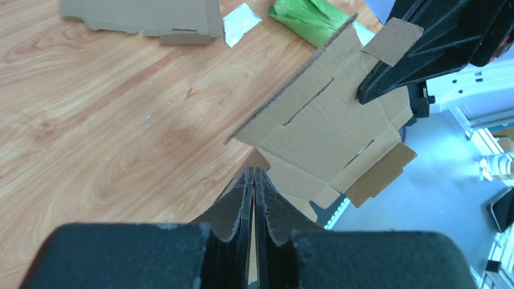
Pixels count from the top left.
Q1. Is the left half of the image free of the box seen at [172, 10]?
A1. No.

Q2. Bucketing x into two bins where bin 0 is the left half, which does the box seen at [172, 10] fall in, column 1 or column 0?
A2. Column 0.

